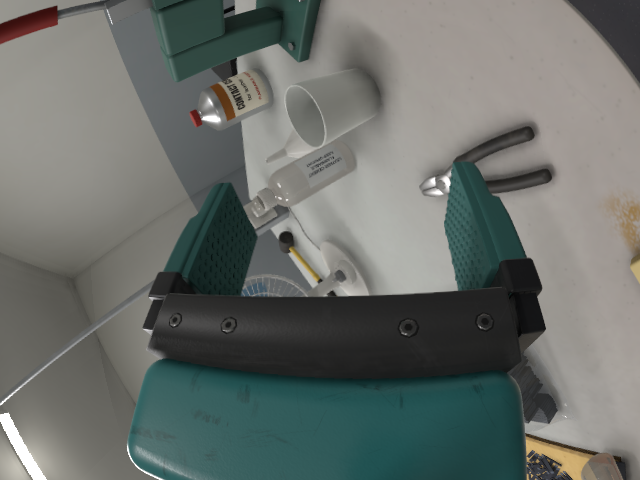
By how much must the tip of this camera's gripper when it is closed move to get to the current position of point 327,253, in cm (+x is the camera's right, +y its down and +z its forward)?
(1.0, 5.3, 64.9)

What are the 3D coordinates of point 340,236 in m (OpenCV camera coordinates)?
(0.049, -0.008, 0.702)

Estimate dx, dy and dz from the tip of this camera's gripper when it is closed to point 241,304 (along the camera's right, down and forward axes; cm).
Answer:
(-3.0, 3.3, -5.7)

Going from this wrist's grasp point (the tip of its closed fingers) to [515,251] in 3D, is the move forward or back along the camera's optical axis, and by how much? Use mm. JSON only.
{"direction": "back", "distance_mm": 57}

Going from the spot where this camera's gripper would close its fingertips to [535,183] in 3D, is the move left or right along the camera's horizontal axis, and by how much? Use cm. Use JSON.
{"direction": "right", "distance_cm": 18.2}

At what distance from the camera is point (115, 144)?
1.639 meters

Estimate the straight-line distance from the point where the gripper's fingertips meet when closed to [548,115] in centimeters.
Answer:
20.1

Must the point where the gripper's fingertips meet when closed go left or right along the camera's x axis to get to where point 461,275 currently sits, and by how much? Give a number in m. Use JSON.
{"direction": "right", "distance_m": 0.044}

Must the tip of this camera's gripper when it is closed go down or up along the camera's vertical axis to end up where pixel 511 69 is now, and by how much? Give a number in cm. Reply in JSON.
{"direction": "up", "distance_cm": 12.5}

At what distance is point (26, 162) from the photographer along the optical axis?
1115mm

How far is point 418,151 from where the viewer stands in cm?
33.5

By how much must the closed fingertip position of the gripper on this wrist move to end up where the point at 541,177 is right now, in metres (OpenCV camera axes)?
(0.182, -0.038, 0.070)

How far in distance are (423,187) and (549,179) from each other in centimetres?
16.6

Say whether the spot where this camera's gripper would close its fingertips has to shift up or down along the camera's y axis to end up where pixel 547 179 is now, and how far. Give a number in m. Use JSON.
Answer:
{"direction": "up", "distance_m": 0.036}

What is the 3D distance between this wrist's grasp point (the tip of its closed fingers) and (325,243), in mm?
643

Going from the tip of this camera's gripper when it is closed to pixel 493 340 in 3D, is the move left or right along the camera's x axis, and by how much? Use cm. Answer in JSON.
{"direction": "right", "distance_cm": 2.7}

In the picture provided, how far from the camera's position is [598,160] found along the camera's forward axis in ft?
0.495

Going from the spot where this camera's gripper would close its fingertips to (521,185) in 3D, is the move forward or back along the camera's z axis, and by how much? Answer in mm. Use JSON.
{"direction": "forward", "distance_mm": 93}
